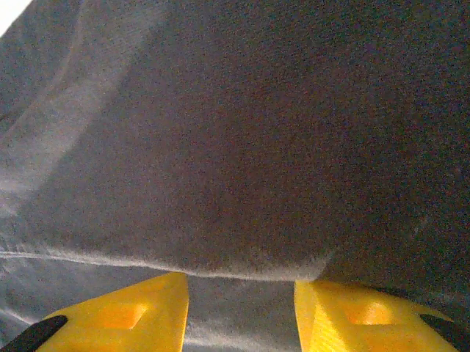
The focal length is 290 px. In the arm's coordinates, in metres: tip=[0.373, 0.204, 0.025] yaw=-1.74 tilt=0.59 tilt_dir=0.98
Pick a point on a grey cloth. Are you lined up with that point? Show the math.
Grey cloth: pixel (252, 147)
Spot straight below the gripper: (251, 275)
Offset right in the picture ≈ -0.001 m
Offset up in the picture ≈ 0.045 m
Picture right, in the arm's axes = (cos(yaw), sin(yaw)) = (cos(-1.74), sin(-1.74)) = (-0.168, -0.986)
Picture up, in the arm's axes = (-sin(yaw), cos(yaw)) = (0.986, -0.168)
Move = offset right · picture right + offset up · picture up = -0.001 · (-0.168, -0.986) + 0.045 · (0.986, -0.168) = (0.045, -0.007) m
New position = tip + move = (0.373, 0.204) + (0.045, -0.007) = (0.418, 0.197) m
Length of the move = √(0.045² + (-0.007)²) = 0.046 m
Lined up (within 0.02 m)? 0.046 ≥ 0.02, so no
